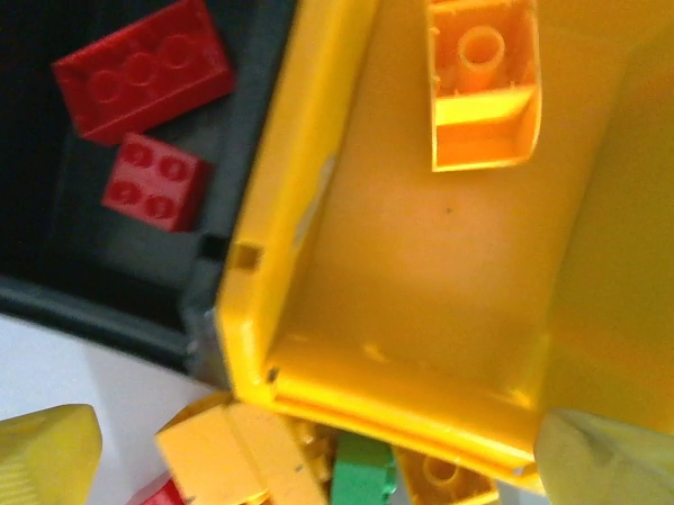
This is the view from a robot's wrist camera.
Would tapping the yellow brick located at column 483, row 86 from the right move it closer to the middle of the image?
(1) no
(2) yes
(2) yes
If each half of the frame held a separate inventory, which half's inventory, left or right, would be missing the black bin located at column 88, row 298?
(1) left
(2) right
(2) right
